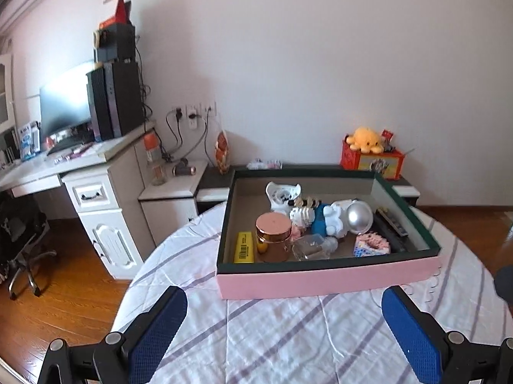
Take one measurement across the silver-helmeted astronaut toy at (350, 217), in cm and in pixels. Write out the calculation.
Real span ≈ 7.2 cm
Opposite edges: (324, 222), (373, 213)
Span in pixels = √((373 - 324)² + (222 - 213)²) = 50 px
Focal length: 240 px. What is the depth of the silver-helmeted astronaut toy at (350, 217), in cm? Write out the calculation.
Distance from the camera = focal length × real span / span in pixels = 240 × 7.2 / 50 = 34.6 cm
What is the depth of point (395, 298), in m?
0.095
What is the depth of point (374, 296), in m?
0.270
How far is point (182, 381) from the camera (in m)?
0.174
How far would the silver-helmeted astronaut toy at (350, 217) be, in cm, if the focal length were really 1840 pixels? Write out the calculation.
Distance from the camera = focal length × real span / span in pixels = 1840 × 7.2 / 50 = 265.0 cm
